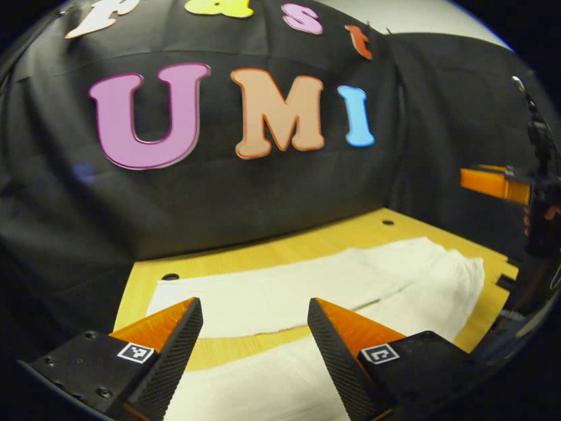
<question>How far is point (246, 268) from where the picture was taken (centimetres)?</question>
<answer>55.9</answer>
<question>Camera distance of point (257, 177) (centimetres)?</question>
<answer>59.6</answer>
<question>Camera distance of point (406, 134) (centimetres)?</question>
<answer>79.5</answer>
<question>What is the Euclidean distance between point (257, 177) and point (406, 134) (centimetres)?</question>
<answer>72.7</answer>
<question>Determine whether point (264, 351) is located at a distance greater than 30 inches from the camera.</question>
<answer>no</answer>
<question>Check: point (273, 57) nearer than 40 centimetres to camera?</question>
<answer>no</answer>
